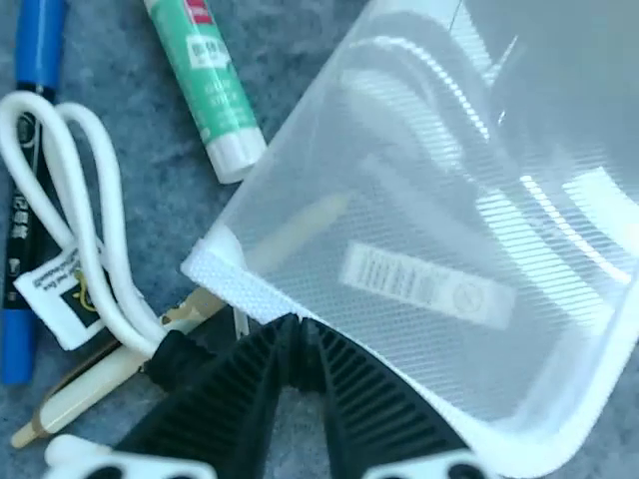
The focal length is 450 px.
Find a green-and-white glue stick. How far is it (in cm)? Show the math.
Pixel: (194, 45)
Edges: (184, 94), (235, 72)
Size in pixels = √((235 - 184)² + (94 - 72)²) = 56 px
Real size ≈ 1.9 cm
Depth = focal length · real size / size in pixels = 450 · 1.9 / 56 = 15.3 cm
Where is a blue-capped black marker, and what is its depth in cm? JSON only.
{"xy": [41, 22], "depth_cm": 15.2}
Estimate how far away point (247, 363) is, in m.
0.103
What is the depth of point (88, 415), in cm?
15.9
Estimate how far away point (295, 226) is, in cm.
15.6
